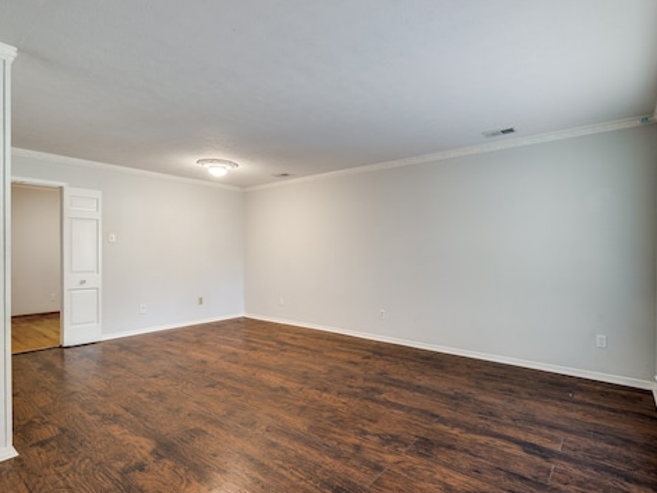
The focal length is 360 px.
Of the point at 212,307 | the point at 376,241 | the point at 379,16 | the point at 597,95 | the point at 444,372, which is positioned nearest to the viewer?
the point at 379,16

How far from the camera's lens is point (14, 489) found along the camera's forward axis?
200 centimetres

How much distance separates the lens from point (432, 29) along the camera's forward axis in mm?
1998

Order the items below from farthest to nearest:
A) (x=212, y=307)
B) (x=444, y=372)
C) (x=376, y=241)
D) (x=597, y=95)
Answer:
(x=212, y=307), (x=376, y=241), (x=444, y=372), (x=597, y=95)

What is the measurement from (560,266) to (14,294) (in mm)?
9310

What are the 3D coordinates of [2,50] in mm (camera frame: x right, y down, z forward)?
(-1952, -1175, 2335)

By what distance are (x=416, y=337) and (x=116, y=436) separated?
3345 millimetres

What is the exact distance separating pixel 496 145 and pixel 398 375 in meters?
2.71

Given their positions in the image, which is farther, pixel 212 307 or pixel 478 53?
pixel 212 307

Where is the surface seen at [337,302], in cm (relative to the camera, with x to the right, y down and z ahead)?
(16, 87, 554)

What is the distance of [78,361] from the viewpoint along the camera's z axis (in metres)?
4.32

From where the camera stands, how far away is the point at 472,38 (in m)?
2.06

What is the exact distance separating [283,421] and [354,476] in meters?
0.85

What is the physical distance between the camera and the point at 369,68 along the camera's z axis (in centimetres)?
244

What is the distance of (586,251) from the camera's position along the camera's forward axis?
3.42 m

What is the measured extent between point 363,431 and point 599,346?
2.53m

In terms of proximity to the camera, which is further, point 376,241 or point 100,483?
point 376,241

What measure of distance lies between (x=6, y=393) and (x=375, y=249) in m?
3.90

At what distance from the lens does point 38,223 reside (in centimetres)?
775

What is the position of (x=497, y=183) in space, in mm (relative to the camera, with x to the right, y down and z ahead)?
(1920, -711, 4005)

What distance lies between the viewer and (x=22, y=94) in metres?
3.01

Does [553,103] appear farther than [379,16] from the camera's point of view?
Yes

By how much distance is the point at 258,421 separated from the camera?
8.89ft
